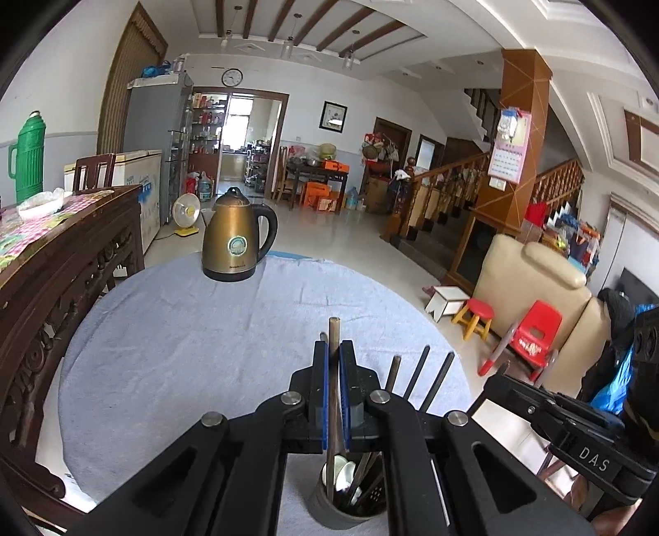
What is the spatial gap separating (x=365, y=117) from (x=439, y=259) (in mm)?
3440

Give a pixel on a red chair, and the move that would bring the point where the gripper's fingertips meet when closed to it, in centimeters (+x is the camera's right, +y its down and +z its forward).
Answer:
(535, 338), offset (136.7, 32.7, 109.3)

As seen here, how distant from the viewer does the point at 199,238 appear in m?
2.319

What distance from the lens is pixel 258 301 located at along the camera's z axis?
1.918 feet

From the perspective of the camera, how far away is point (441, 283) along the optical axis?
243.9 cm

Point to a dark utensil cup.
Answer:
[329, 509]

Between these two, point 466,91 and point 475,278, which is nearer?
point 475,278

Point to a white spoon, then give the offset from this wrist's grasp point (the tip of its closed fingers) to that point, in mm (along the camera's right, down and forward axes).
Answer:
(344,470), offset (14, 126, 44)

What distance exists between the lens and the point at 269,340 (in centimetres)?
47.8

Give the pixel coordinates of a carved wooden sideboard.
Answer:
[61,264]

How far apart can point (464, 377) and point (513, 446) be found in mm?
1004

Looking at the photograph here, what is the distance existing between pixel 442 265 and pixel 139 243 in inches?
106.52

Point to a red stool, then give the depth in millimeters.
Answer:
[477,317], 1607 millimeters

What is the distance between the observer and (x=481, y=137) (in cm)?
399.1

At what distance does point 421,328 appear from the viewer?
62.1cm

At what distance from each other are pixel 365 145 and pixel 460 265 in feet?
11.538

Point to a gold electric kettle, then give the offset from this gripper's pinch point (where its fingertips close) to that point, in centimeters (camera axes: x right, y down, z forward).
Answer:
(237, 239), offset (-22.8, -14.4, 46.6)

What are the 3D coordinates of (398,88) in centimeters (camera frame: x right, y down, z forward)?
(146.3, -406.5, 397.4)

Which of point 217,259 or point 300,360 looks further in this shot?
point 217,259

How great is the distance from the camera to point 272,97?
11.593ft

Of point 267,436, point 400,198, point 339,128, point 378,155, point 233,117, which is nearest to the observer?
point 267,436

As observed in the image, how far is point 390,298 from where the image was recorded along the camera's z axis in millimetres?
729

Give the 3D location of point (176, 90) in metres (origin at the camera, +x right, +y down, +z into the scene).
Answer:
(-1.614, -2.053, 1.727)
